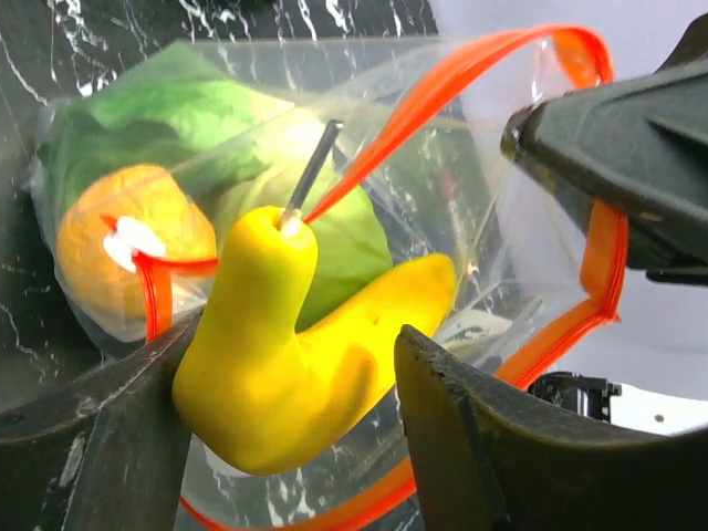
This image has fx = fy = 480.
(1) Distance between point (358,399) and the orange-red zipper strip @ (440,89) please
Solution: 8.6 cm.
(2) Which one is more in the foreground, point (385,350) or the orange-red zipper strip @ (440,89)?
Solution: The orange-red zipper strip @ (440,89).
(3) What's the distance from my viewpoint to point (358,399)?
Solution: 13.4 cm.
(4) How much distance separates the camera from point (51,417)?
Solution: 7.1 cm.
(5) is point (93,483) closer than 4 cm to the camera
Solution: No.
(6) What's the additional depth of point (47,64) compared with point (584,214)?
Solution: 10.9 cm.
